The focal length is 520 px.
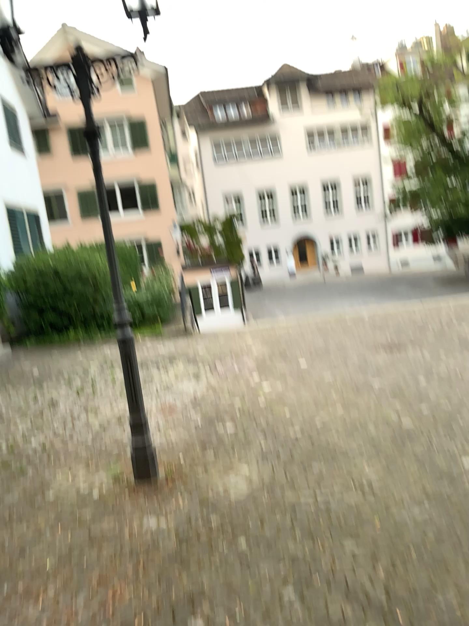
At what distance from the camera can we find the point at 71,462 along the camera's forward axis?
463 centimetres

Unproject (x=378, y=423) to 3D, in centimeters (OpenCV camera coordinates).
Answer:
(131, 102, 477)

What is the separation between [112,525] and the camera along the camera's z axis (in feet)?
10.9

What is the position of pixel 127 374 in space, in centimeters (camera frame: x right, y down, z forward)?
(-79, 46, 384)

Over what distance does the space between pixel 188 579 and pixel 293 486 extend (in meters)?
1.20

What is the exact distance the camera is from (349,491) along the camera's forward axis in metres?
3.45

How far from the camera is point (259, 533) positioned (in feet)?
9.86

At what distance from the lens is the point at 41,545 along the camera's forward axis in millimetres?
3172

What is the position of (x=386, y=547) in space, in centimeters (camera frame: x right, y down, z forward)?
(78, 123, 272)

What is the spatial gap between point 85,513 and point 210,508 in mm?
875

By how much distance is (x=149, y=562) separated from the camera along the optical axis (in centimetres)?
282

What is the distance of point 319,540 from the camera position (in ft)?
9.39

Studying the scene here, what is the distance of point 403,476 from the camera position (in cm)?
359

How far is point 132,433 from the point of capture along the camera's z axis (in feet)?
12.9
